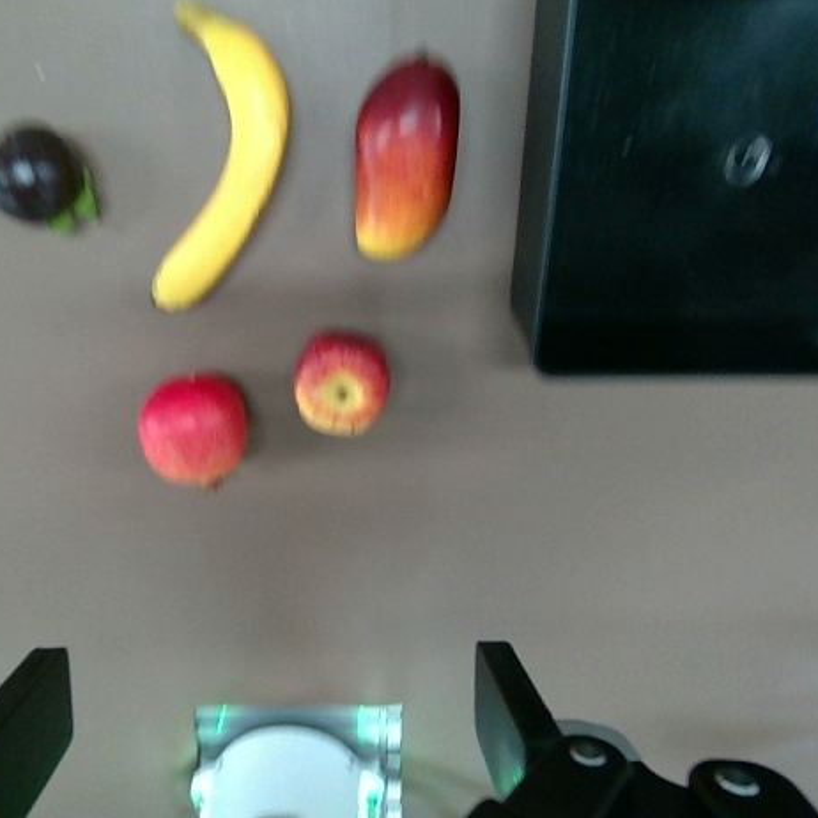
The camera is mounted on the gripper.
(1) If this photo were flipped vertically, which side would the banana be on, right or left?
Solution: left
(2) In a copy of this image mirrored left-to-right, is the fruit at (408,126) to the left or right of the banana?
Solution: left
